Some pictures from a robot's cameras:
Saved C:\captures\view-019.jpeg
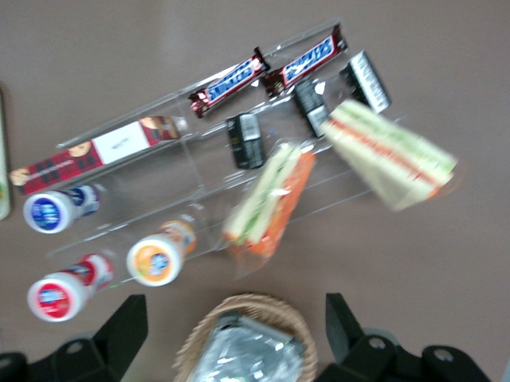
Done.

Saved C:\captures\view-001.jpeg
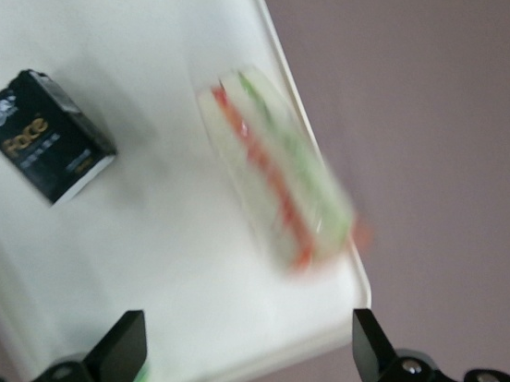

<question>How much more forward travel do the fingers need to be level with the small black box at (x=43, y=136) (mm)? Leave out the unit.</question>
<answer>84</answer>
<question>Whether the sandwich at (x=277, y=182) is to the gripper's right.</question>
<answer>Yes.</answer>
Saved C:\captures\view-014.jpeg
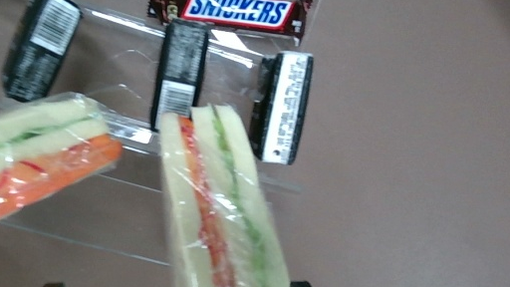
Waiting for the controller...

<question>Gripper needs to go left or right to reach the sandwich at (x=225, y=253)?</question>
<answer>right</answer>
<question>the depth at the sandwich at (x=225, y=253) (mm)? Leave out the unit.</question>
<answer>184</answer>
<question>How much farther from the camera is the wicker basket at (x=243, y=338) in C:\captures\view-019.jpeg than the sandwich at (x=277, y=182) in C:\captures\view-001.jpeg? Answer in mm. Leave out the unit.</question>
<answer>265</answer>
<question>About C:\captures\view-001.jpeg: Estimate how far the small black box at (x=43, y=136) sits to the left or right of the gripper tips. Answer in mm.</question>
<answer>left 141</answer>
